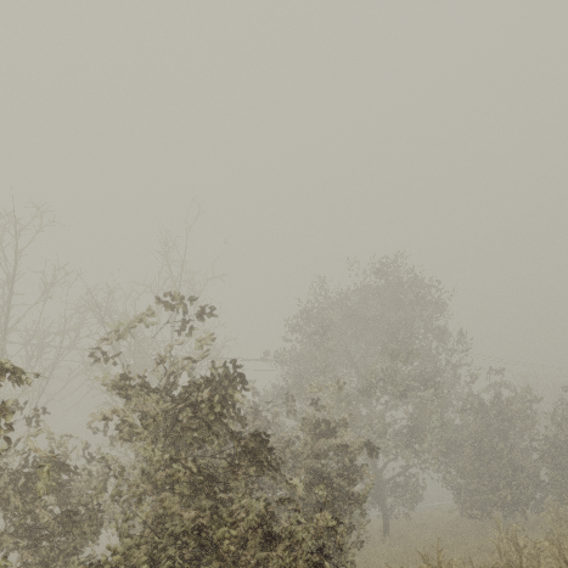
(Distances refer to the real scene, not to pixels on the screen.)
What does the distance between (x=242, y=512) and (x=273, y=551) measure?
0.80m

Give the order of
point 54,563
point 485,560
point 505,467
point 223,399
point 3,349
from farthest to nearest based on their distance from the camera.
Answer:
1. point 505,467
2. point 3,349
3. point 485,560
4. point 54,563
5. point 223,399

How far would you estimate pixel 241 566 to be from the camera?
5864 mm

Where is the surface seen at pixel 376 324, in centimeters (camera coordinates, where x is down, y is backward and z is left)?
(222, -1961, -487)

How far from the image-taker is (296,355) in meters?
21.6

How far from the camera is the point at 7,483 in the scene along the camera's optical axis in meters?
7.25

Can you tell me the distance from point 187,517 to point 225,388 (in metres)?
2.17

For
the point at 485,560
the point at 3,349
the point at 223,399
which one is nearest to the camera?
the point at 223,399

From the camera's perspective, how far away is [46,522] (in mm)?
6837

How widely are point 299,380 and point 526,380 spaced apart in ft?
58.1

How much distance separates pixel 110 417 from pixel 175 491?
62.9 inches

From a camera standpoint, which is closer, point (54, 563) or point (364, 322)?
point (54, 563)

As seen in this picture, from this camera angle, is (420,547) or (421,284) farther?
(421,284)

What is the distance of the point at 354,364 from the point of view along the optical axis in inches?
756

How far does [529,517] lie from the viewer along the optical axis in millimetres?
17695

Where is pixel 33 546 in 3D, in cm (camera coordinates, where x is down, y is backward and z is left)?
(503, -751, 468)

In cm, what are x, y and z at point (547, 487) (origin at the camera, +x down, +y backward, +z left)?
(961, -1642, -1240)

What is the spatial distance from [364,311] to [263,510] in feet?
48.6

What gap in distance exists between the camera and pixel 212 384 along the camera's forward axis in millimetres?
6739

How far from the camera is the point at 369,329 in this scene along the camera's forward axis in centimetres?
2082

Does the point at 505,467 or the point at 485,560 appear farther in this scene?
the point at 505,467

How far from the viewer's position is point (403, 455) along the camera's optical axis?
54.0 feet

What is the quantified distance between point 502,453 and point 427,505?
798 inches
